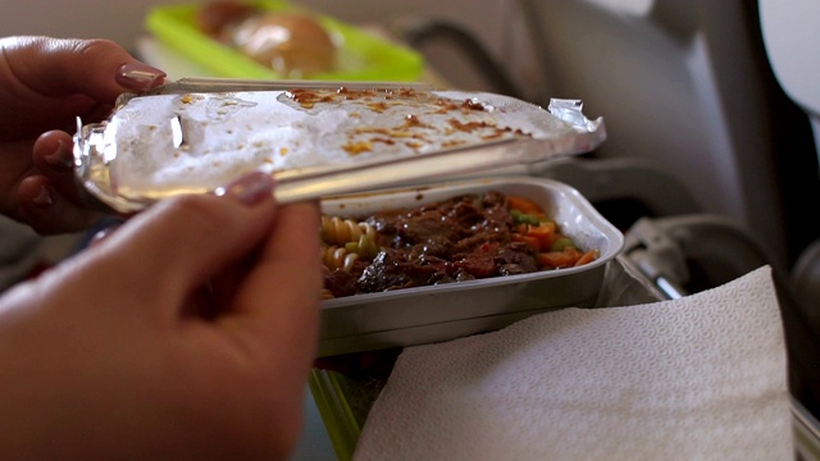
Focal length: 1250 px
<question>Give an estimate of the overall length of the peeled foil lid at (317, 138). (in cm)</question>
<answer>about 16.3 cm</answer>
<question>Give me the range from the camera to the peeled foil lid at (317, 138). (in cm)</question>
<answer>about 38.3 cm</answer>
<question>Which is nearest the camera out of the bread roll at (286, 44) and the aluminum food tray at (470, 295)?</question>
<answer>the aluminum food tray</answer>
